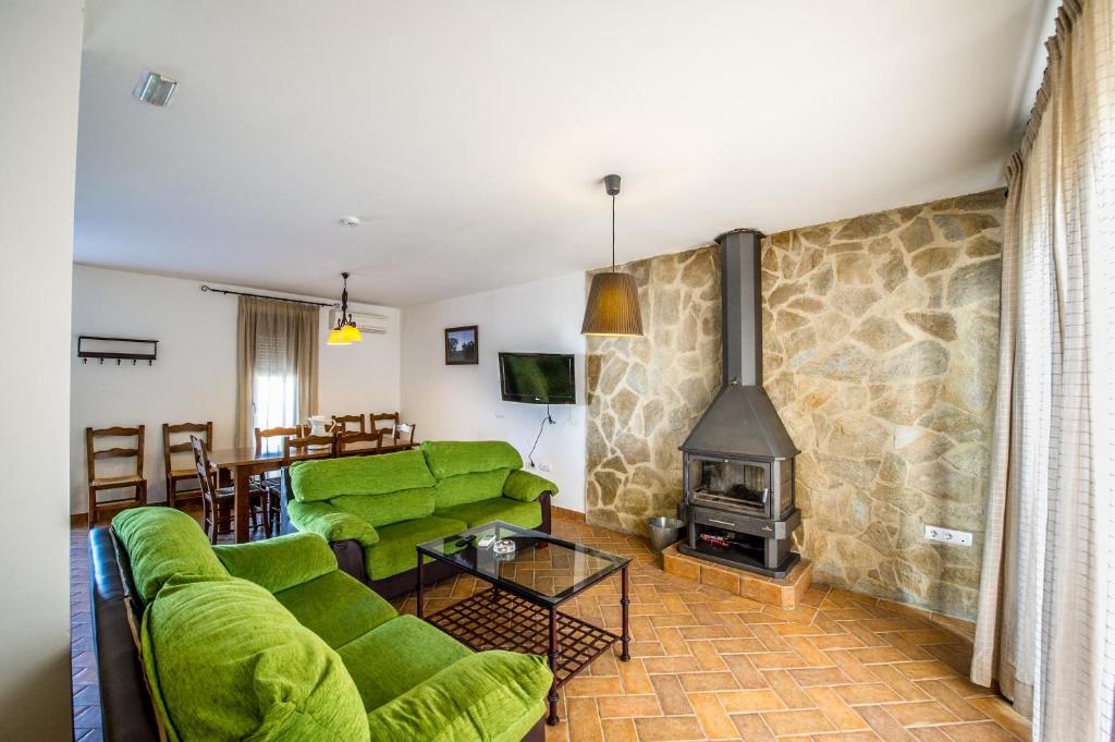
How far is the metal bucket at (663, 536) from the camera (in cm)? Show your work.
Endpoints: (646, 524), (684, 524)
True size ≈ 29.0 cm
Size in the image = 684 − 646 = 38 px
Focal length ≈ 450 px
Distance from the camera = focal length × true size ÷ size in the image = 450 × 29.0 ÷ 38 = 343.4 cm
